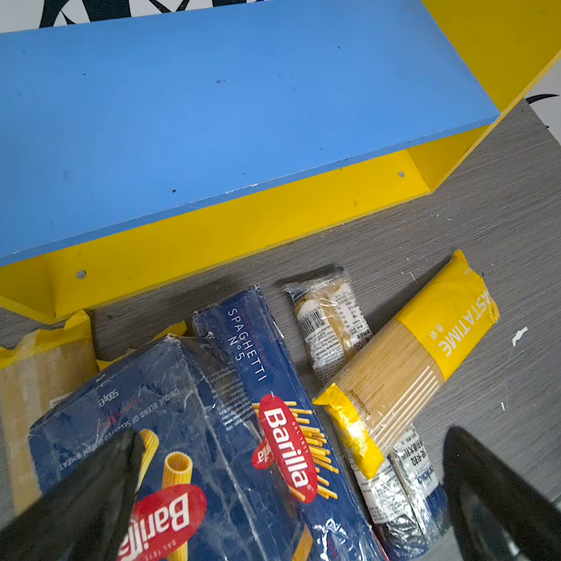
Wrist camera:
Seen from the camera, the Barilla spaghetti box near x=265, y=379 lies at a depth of 282 millimetres.
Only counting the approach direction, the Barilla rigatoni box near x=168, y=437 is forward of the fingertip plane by 86 millimetres.
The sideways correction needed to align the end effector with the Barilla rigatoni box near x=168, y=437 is 81 millimetres left.
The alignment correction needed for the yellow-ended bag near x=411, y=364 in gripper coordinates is 132 millimetres right and 141 millimetres down.
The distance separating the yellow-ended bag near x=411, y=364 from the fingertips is 268 millimetres.
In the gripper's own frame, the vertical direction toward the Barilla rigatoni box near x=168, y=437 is down.
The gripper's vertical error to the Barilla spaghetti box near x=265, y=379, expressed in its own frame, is 123 millimetres down.
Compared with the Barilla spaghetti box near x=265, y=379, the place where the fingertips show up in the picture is lower.
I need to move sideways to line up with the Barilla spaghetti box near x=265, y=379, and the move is 17 millimetres left.
